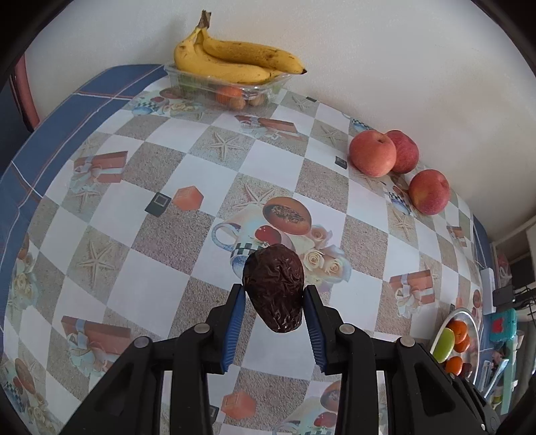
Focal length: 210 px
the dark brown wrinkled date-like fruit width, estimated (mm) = 33
